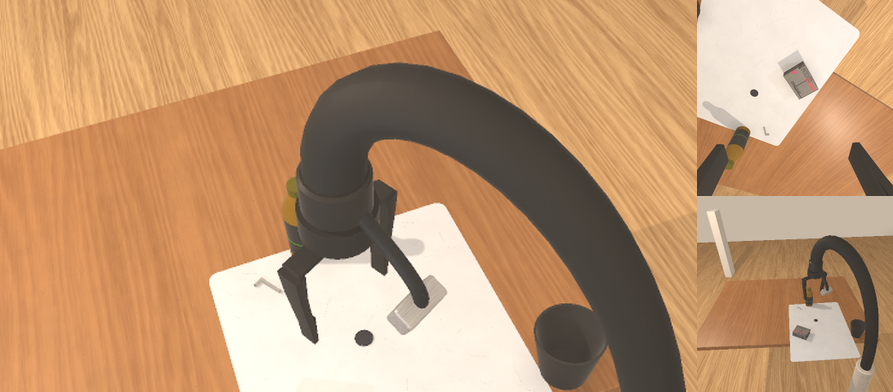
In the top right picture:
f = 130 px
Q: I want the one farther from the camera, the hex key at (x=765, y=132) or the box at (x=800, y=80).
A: hex key
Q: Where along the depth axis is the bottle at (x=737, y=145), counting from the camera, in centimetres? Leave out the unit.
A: 41.3
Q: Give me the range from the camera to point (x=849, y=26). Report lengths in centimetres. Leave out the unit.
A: 33.8
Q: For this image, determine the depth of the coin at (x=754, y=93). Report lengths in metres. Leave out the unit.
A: 0.421
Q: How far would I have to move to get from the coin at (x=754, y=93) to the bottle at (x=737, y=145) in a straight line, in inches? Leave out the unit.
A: 7.0
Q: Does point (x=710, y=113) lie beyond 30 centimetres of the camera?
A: yes
